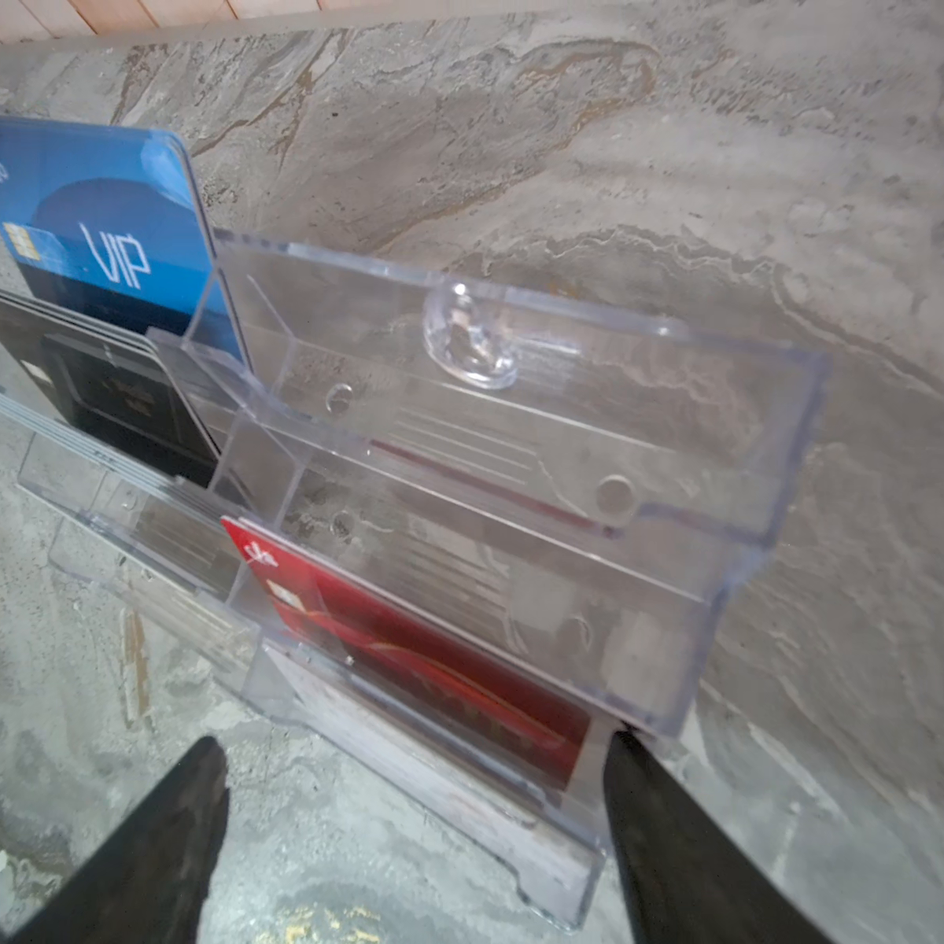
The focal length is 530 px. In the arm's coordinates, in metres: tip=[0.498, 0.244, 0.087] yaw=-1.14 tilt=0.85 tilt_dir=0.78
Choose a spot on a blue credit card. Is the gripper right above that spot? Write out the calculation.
Blue credit card: at (90, 194)
Spot straight below the gripper: (492, 716)
Gap right in the image ≈ -0.070 m
Gap up in the image ≈ 0.116 m
Image right, in the arm's axes = (cos(yaw), sin(yaw)) = (cos(-1.14), sin(-1.14)) = (0.418, -0.909)
Image up, in the arm's axes = (-sin(yaw), cos(yaw)) = (0.909, 0.418)
Move = gap right · image right + gap up · image up = -0.070 · (0.418, -0.909) + 0.116 · (0.909, 0.418) = (0.076, 0.112) m
Goal = tip + move = (0.498, 0.244) + (0.076, 0.112) = (0.574, 0.356) m
Length of the move = √(0.076² + 0.112²) = 0.135 m
Lined up (within 0.02 m)? 0.135 ≥ 0.02, so no
